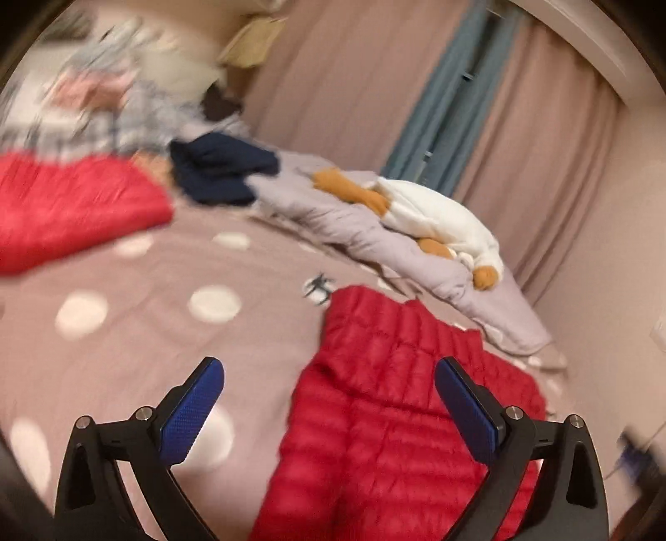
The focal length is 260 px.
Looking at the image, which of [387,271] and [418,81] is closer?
[387,271]

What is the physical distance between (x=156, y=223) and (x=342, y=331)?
383mm

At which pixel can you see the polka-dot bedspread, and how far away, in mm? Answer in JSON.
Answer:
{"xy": [137, 333], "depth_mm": 224}

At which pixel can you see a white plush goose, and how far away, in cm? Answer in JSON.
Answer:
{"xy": [437, 217], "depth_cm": 74.8}

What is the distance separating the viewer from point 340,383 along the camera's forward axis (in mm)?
267

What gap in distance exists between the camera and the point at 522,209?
44.98 inches

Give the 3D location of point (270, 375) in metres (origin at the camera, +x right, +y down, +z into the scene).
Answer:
(-0.067, 0.099, 0.266)

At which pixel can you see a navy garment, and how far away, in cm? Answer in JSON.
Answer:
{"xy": [221, 171], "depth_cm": 59.9}

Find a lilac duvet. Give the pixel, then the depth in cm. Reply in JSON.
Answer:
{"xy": [375, 237], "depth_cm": 61.0}

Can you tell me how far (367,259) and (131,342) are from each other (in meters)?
0.502

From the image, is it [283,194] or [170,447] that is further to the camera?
[283,194]

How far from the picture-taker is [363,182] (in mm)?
899

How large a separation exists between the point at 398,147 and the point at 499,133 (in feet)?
1.987

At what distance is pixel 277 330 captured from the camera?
33.3 centimetres

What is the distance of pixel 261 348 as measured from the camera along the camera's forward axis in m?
0.295

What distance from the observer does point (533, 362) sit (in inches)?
21.83

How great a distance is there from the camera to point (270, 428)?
0.700ft

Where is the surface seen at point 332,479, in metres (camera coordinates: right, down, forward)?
(0.000, 0.163, 0.173)

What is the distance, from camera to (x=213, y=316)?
303mm

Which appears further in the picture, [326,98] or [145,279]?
[326,98]

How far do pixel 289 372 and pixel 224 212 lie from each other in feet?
1.419
